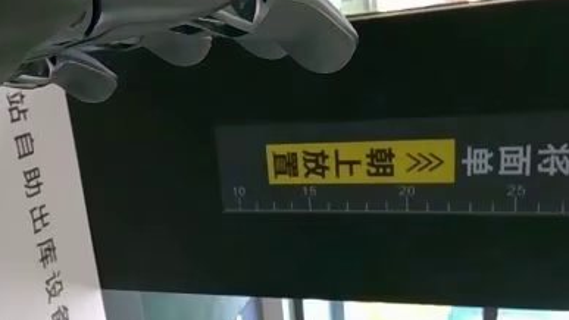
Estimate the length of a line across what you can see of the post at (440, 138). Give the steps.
Physical size ≈ 14.8 cm
Edges: (440, 9), (440, 303)
Apparent size = 303 − 9 = 294 px
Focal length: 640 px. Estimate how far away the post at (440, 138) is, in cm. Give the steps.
Depth = focal length × physical size / apparent size = 640 × 14.8 / 294 = 32.2 cm
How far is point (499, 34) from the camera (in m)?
0.284
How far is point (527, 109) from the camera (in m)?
0.288
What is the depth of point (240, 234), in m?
0.368
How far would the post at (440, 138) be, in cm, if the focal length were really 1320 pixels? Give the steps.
Depth = focal length × physical size / apparent size = 1320 × 14.8 / 294 = 66.4 cm
